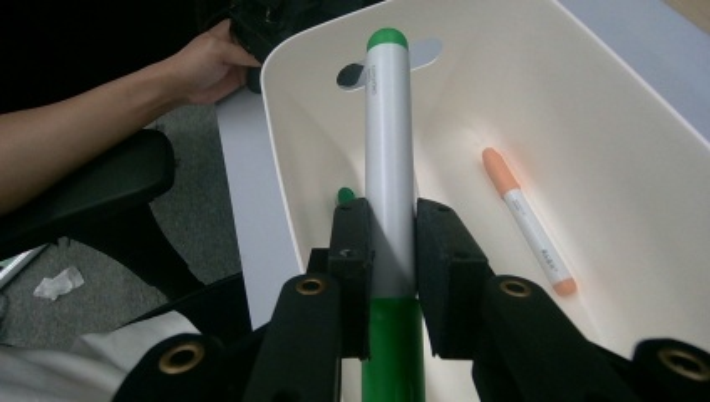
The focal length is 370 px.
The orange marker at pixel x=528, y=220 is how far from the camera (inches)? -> It's about 11.2 in away.
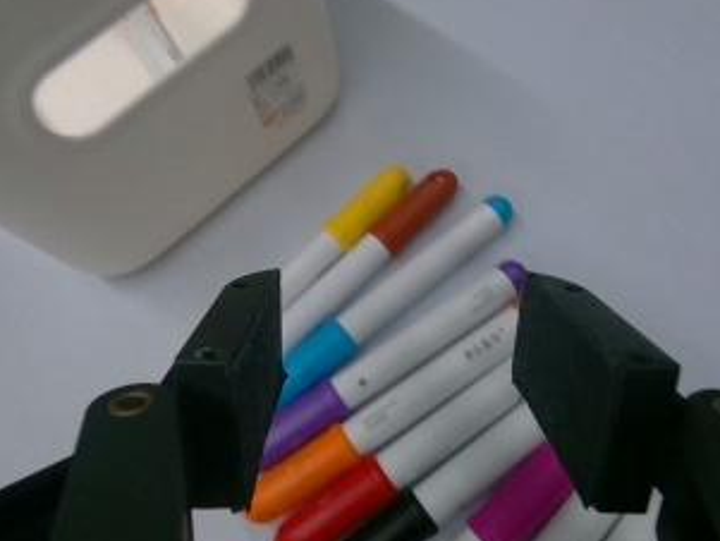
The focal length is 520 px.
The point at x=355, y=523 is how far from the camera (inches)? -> It's about 7.2 in away.
